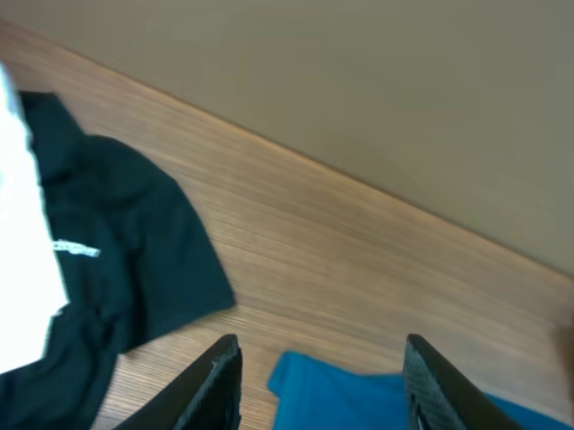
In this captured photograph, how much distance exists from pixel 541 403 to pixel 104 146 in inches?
26.29

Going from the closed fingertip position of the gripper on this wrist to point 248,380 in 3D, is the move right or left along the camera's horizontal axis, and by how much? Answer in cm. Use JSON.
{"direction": "left", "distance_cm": 5.0}

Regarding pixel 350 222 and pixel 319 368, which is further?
pixel 350 222

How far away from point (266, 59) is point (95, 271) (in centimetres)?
29.9

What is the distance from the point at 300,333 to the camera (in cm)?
46.1

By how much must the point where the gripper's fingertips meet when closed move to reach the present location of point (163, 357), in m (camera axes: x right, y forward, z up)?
(-0.135, 0.317, -0.113)

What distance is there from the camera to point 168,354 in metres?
0.415

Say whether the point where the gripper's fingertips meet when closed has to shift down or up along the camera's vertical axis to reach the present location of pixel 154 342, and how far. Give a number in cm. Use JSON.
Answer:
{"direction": "down", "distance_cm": 9.8}

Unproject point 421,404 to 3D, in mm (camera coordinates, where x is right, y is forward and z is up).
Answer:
(28, 77, -39)

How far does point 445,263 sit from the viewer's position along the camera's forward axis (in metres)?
0.568

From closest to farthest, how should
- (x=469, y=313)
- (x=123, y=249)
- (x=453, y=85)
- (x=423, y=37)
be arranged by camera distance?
(x=423, y=37) < (x=453, y=85) < (x=123, y=249) < (x=469, y=313)

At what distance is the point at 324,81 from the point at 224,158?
17.6 centimetres

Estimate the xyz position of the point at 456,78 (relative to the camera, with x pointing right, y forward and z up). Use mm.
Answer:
(179, 392, 145)

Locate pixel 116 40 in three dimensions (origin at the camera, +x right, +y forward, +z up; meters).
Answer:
(-0.212, 0.508, 0.220)

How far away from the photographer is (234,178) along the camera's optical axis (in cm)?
53.4

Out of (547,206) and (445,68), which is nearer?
(445,68)

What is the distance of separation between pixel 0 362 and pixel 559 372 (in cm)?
68.5

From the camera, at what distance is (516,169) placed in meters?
0.471

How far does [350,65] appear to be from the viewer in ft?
1.386

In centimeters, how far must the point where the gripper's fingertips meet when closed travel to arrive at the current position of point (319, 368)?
38.1

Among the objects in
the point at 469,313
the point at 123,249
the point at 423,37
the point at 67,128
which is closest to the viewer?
the point at 423,37

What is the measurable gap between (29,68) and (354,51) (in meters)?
0.416

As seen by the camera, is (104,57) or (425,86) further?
(104,57)

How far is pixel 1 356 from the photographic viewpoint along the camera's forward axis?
36.7cm

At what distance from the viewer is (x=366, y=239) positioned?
548 mm

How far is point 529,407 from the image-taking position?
49.6 cm

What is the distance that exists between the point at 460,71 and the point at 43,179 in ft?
1.511
